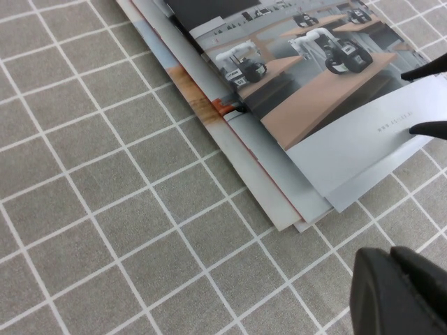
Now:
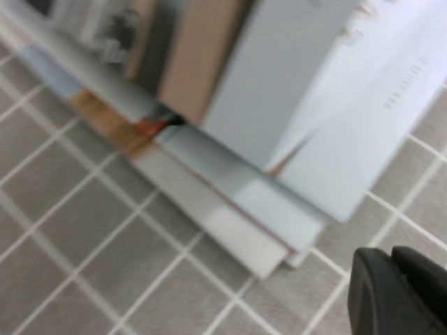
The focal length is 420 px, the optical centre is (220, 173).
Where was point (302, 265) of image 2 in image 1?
[305, 233]
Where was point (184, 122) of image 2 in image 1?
[245, 112]
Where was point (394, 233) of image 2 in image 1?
[369, 233]
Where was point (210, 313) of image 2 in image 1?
[238, 241]
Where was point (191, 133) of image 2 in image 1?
[249, 120]
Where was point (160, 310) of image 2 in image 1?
[205, 228]
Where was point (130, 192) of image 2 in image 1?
[198, 147]
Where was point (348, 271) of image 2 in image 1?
[334, 247]
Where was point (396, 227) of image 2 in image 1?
[371, 230]
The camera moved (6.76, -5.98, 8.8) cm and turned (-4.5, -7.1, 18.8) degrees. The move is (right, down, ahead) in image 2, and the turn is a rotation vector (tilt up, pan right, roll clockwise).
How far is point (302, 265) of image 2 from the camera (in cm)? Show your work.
Same point in image 1: (305, 233)
Lens distortion: small
Without the rotation = (305, 233) rotated by (4.5, 7.1, -18.8) degrees = (369, 162)
Shift in y = 162 - 265 = -103 px
Pixels from centre = 162 - 173 = -11 px
Depth = (focal length * move down - pixels from centre * move ahead) / shift = (420 * (-5.98) - (-11) * 8.8) / (-103) = (-2511.6 - (-96.8)) / (-103) = -2414.8 / (-103) = 23.4 cm
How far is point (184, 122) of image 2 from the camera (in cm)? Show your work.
Same point in image 1: (245, 112)
Lens distortion: small
Without the rotation = (245, 112) rotated by (4.5, 7.1, -18.8) degrees = (271, 64)
Shift in x = 271 - 184 = 87 px
Pixels from centre = 271 - 220 = 51 px
Depth = (focal length * move right - pixels from centre * move ahead) / shift = (420 * 6.76 - 51 * 8.8) / 87 = (2839.2 - 448.8) / 87 = 2390.4 / 87 = 27.5 cm
